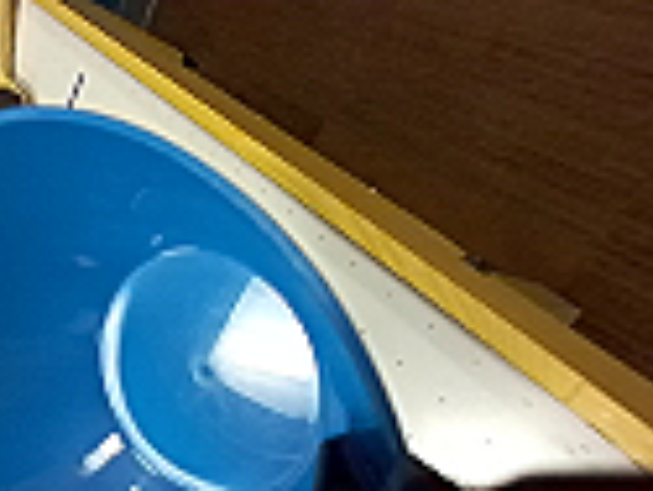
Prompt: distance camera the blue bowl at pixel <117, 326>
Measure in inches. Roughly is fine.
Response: 7

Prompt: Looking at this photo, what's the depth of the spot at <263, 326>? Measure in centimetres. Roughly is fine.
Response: 16

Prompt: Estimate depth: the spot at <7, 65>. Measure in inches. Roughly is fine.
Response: 18

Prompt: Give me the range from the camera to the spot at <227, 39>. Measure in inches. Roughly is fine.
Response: 51

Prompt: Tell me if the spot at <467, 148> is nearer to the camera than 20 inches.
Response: No.

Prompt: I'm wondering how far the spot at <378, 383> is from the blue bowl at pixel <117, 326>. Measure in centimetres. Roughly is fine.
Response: 13

